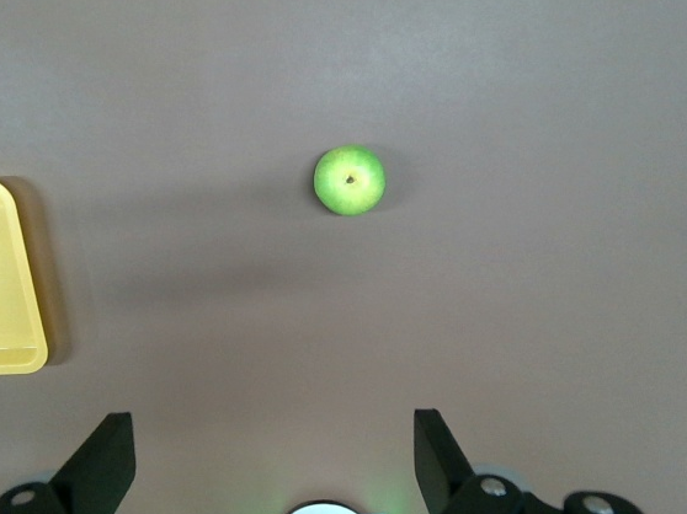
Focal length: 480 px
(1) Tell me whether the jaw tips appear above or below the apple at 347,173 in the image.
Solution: below
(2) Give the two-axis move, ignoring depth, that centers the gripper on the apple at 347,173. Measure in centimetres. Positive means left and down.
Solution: (-5.9, -9.7)
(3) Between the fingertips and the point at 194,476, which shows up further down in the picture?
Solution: the point at 194,476
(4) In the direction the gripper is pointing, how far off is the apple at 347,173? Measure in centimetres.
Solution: 36.2
